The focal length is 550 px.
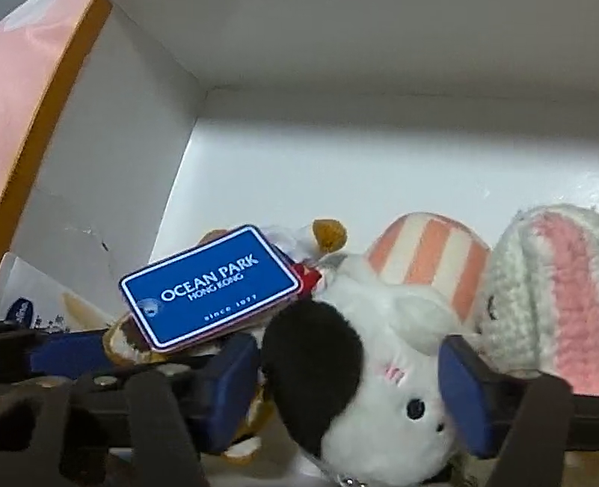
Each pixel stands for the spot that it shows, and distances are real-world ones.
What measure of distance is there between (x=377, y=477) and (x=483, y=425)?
0.297 ft

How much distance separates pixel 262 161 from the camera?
327mm

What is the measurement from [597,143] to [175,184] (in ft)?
0.819

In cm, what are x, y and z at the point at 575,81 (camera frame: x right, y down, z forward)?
(13.0, -7.6, 23.5)

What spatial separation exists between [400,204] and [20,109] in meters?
0.226

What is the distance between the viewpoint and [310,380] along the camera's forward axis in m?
0.178

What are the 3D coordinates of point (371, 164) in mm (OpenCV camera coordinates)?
(38, -41, 293)

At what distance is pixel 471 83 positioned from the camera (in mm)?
265

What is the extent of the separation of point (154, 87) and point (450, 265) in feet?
0.712

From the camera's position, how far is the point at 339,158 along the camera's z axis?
30.3 cm

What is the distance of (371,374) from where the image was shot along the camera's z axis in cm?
17.8

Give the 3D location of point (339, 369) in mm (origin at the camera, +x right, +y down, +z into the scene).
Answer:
(12, 40, 175)

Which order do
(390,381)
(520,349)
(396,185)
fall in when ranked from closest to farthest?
(520,349), (390,381), (396,185)

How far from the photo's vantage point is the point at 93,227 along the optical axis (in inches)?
11.89

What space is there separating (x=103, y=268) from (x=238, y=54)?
0.477ft

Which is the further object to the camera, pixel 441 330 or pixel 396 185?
pixel 396 185

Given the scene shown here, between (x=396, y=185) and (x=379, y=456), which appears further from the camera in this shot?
(x=396, y=185)

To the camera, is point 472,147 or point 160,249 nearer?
point 472,147

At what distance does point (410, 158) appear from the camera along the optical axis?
28.3 centimetres

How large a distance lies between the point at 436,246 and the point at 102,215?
193 millimetres

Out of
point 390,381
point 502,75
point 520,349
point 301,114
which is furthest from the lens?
point 301,114

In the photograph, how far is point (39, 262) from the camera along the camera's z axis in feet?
0.897

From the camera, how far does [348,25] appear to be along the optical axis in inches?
9.95
